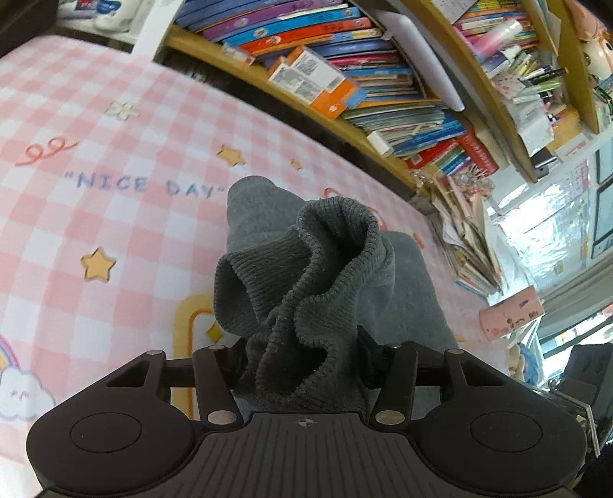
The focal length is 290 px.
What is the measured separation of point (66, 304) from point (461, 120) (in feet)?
2.707

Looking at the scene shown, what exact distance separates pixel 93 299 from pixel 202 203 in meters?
0.133

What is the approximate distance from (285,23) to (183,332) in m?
0.478

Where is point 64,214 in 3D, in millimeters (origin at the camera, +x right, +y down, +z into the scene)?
(-177, -37, 151)

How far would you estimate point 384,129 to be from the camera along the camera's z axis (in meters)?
0.557

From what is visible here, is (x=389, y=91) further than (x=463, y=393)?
Yes

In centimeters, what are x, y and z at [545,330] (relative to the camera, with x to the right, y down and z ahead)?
(292.7, 80.3, 254.6)

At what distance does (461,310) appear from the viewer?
539mm

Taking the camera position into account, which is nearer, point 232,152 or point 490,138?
point 232,152

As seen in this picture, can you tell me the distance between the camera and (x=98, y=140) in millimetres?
195

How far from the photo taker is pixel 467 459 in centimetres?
4.2

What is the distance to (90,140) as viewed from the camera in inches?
7.43

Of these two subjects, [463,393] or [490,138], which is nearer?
[463,393]

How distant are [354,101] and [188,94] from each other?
0.285 m

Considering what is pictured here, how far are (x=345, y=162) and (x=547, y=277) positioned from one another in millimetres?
2803

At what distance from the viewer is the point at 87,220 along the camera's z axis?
0.163 metres

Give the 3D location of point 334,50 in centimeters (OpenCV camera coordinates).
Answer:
(4.8, -38.1, 40.2)

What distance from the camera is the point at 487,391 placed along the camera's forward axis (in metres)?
0.062

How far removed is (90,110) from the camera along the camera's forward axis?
198 mm

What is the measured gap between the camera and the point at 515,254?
1485 mm

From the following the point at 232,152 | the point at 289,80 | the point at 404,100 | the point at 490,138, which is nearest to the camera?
the point at 232,152

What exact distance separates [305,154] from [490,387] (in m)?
0.416

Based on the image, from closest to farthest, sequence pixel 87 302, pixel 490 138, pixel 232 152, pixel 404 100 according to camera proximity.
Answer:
pixel 87 302
pixel 232 152
pixel 404 100
pixel 490 138
